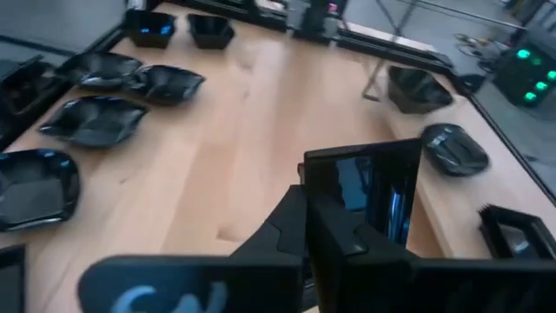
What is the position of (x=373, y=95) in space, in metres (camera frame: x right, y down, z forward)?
(0.169, -0.108, 0.484)

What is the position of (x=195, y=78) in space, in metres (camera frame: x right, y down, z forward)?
(-0.104, -0.107, 0.383)

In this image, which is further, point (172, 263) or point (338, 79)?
point (338, 79)

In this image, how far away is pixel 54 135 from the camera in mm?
285

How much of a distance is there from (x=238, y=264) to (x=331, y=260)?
0.143 feet

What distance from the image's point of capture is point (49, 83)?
32.7cm

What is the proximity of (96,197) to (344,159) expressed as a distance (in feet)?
0.811

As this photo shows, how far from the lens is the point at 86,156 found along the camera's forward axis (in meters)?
0.291

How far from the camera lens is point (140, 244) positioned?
241 mm

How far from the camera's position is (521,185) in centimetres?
39.1

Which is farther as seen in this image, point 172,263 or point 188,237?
point 188,237

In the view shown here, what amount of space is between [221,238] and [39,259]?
0.139m

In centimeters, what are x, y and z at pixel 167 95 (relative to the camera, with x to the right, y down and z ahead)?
(-13.4, -8.1, 36.3)

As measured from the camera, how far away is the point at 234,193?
0.293 metres

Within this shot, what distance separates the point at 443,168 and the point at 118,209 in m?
0.359

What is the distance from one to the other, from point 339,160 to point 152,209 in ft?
0.700

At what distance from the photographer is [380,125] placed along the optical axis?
0.427 meters

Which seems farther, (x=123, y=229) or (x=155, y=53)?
(x=155, y=53)

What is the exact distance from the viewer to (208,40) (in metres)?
0.485

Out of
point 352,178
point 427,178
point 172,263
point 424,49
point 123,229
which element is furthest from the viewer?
point 424,49

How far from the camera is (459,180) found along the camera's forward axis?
0.373 meters

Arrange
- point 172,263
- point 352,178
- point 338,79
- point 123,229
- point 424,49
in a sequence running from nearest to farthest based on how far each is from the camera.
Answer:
point 172,263
point 352,178
point 123,229
point 338,79
point 424,49

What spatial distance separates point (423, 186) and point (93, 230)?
354mm
